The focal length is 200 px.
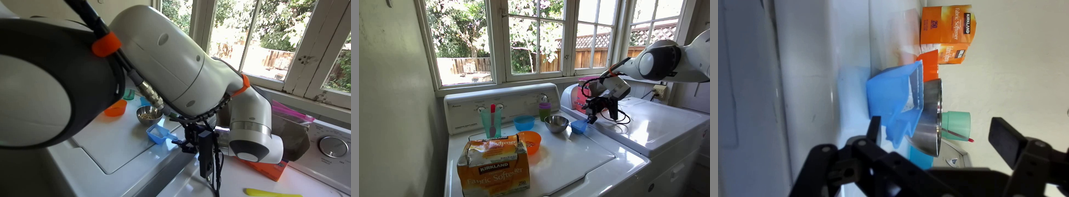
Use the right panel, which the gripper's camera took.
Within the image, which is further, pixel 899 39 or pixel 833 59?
pixel 899 39

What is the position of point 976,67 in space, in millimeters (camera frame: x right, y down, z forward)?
(315, -123, 784)

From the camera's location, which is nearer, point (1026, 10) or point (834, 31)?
point (834, 31)

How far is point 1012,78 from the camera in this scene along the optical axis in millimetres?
763

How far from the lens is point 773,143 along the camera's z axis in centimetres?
14.6

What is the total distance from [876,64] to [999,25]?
27.85 inches

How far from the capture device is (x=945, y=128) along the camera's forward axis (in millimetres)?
566

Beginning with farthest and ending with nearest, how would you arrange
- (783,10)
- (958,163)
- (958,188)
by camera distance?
(958,163)
(783,10)
(958,188)

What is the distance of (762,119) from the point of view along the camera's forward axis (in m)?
0.14

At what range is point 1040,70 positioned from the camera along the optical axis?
0.74 meters

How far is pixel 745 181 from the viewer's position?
0.507ft

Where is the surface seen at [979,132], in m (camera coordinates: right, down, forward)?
(0.341, 0.138, 0.819)

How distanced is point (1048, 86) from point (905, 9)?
687mm

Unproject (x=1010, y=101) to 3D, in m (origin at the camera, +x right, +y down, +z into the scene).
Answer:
(0.445, 0.009, 0.777)

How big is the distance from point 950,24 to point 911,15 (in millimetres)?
151

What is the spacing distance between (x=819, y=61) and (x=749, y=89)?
57 millimetres

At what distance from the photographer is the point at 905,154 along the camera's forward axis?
0.37 meters

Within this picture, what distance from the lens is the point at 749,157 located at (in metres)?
0.15

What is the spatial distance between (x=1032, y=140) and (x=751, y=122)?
0.611 ft

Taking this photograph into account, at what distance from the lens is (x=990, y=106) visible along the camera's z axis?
31.26 inches

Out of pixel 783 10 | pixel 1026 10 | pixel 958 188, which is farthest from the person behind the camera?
pixel 1026 10

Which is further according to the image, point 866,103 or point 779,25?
point 866,103

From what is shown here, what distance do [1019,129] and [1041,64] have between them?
0.26 m
